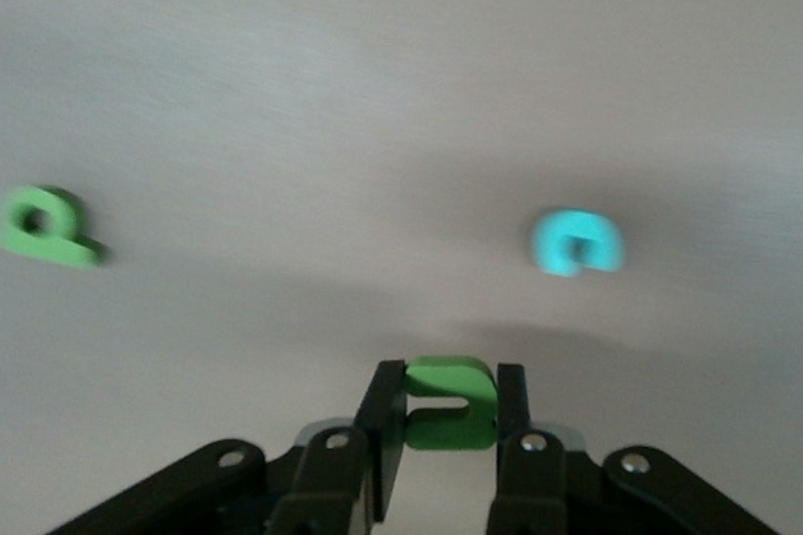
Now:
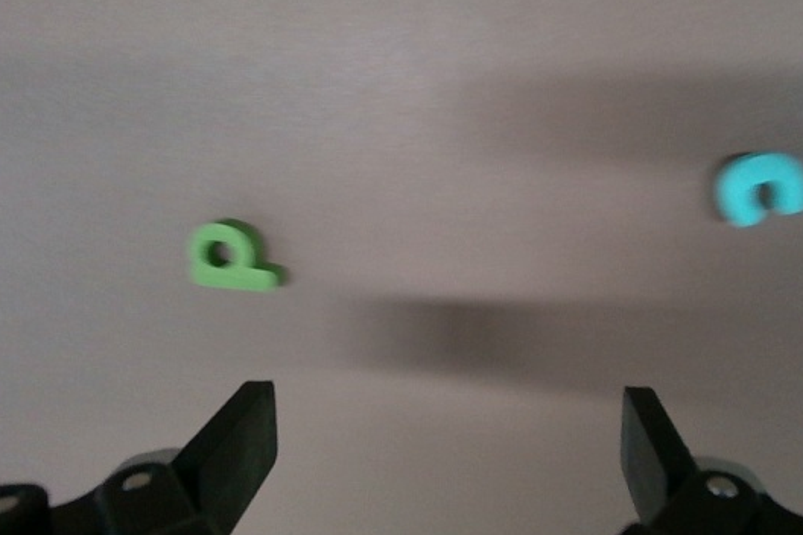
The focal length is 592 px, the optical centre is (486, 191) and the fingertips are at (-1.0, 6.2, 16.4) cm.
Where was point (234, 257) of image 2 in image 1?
[51, 227]
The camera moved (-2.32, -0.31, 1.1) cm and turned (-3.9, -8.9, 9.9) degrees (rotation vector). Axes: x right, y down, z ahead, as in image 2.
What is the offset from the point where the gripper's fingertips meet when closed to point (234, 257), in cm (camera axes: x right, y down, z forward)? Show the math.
Same point in image 1: (51, 227)
Lens distortion: small
With the camera's turn undone = (51, 227) rotated by (3.9, 8.9, -9.9) degrees = (188, 245)
Shift in x = 188 - 234 = -46 px
Pixels from centre = 188 - 486 = -298 px
Depth = (focal length * move right - pixels from centre * move ahead) / shift = (592 * (-2.32) - (-298) * 1.1) / (-46) = (-1373.44 - (-327.8)) / (-46) = -1045.64 / (-46) = 22.7 cm
Right of the camera = (x - centre x) * depth / focal length = (234 - 486) * 22.7 / 592 = -9.7 cm
Down from the camera = (y - centre y) * depth / focal length = (257 - 191) * 22.7 / 592 = 2.5 cm
Offset = (right, down, depth) - fingertips = (-9.7, 2.5, 22.7) - (-1.0, 6.2, 16.4) = (-8.7, -3.7, 6.3) cm
Between the fingers? no
